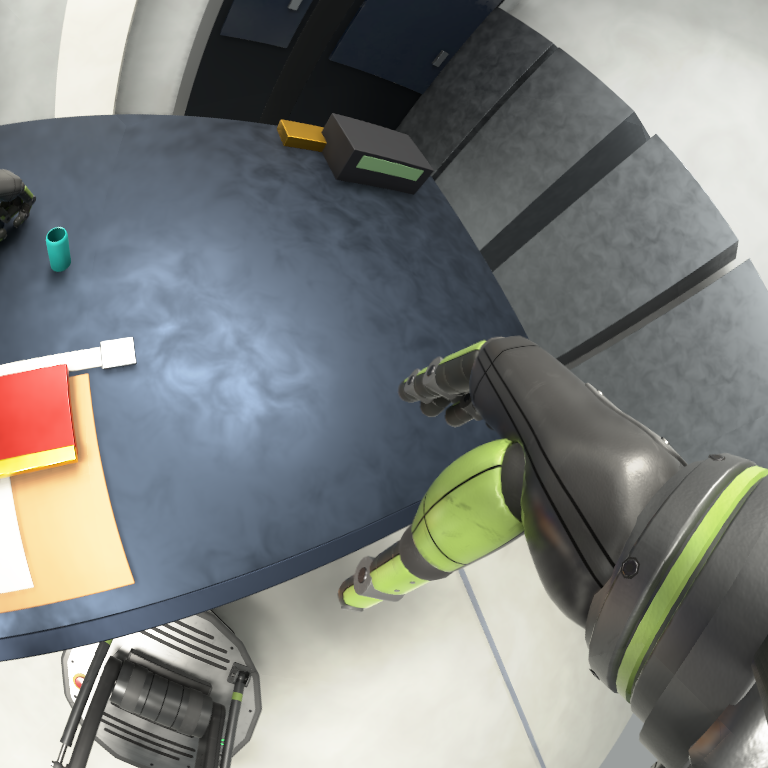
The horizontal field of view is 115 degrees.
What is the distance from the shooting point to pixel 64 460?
0.935 feet

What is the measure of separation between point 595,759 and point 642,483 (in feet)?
9.58

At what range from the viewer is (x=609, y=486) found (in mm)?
66

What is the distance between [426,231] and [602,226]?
0.88m

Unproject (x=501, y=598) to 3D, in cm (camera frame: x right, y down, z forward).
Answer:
(53.6, 97.8, 149.4)

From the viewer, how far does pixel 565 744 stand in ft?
4.11

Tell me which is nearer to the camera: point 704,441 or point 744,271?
point 744,271

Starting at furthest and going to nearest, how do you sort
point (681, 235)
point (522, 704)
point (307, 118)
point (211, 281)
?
point (307, 118)
point (522, 704)
point (681, 235)
point (211, 281)

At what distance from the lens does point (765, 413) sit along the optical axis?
33.00 inches

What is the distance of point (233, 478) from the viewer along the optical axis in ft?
1.33

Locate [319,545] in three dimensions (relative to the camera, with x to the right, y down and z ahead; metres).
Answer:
(-0.076, 0.191, 0.419)

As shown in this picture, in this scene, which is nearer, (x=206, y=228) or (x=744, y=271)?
(x=206, y=228)

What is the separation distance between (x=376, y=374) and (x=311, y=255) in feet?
0.77

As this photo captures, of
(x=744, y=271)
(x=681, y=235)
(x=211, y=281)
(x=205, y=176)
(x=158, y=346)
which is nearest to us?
(x=158, y=346)

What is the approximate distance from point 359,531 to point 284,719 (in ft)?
3.36

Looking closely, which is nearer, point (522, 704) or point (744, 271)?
point (744, 271)

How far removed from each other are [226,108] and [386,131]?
1213mm

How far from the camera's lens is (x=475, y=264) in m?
0.90

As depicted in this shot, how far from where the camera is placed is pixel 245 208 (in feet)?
1.92

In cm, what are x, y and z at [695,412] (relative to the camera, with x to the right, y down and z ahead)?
(113.4, 10.4, 106.2)

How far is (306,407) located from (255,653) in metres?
0.97

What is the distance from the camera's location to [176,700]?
0.53 m

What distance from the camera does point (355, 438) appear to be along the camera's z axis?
0.51 m
